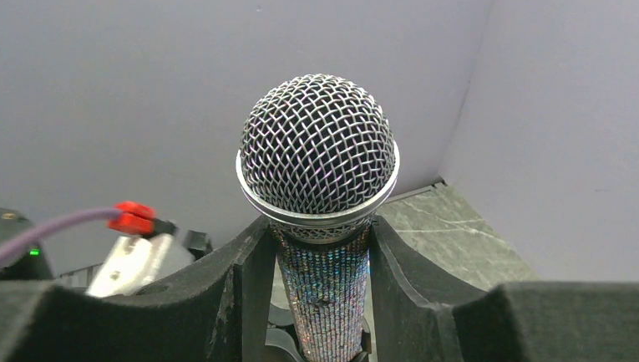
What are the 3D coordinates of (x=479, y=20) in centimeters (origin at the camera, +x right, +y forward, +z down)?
(29.0, 63.9, -29.2)

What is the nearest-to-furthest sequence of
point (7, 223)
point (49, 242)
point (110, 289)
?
point (110, 289) → point (7, 223) → point (49, 242)

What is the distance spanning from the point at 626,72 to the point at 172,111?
0.627m

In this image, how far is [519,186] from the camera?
0.666 m

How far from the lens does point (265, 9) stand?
0.491 meters

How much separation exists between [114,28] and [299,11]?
0.771 feet

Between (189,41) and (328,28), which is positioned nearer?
(189,41)

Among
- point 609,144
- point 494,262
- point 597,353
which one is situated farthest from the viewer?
point 494,262

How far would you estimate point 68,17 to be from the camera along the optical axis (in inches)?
16.47

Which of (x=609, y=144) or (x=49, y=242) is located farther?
(x=49, y=242)

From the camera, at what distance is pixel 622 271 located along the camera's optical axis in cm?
51.9

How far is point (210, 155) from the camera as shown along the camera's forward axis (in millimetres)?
603

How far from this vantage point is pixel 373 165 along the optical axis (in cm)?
11.0

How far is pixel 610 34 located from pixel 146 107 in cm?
64.3

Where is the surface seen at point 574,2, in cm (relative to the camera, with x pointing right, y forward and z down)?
(36.7, 49.8, -25.7)

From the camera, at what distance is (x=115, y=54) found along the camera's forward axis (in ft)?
1.506

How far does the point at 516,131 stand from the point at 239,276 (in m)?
0.679

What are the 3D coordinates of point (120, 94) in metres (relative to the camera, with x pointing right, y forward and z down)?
(-0.264, 0.491, -0.116)

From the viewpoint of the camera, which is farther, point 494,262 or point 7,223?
point 494,262

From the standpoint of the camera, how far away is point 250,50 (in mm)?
519

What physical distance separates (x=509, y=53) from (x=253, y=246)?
2.188 feet

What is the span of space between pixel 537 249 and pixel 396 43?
45.9cm

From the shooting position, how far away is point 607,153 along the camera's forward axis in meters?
0.502
